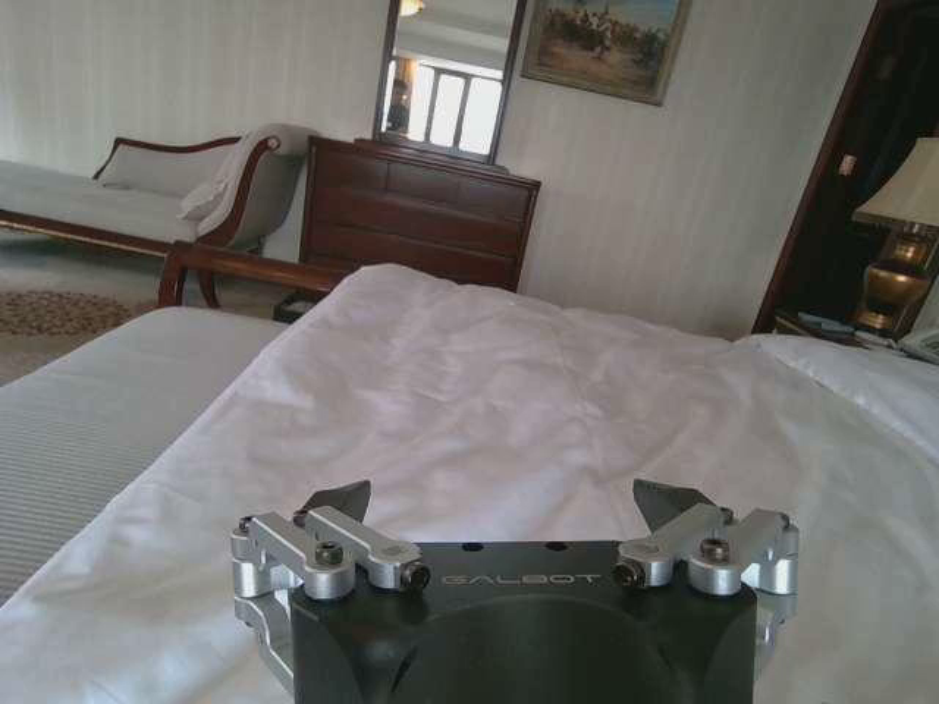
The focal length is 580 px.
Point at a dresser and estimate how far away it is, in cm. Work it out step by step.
Pixel: (418, 206)
Edge pixels: (306, 197), (530, 225)
Size in the image = √((530 − 306)² + (225 − 197)²) = 226 px
Physical size ≈ 114.3 cm
Distance from the camera = focal length × physical size ÷ size in the image = 580 × 114.3 ÷ 226 = 293.3 cm
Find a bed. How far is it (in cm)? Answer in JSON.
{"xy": [484, 398], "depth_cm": 86.5}
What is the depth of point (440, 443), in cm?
70.4
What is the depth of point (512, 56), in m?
3.091
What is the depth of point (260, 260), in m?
1.561
